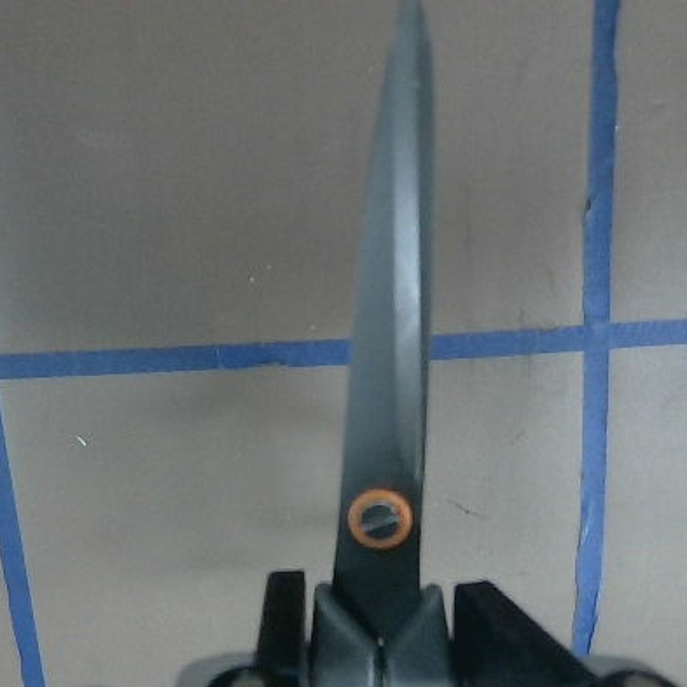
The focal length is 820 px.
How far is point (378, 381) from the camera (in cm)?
13.3
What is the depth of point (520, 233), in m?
0.302
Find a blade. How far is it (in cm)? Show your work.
Pixel: (385, 415)
Edges: (355, 317), (427, 320)
Apparent size = √((427 − 355)² + (320 − 317)²) = 72 px
Actual size ≈ 1.2 cm
Distance = focal length × actual size ÷ apparent size = 820 × 1.2 ÷ 72 = 13.7 cm
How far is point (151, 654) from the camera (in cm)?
34.1
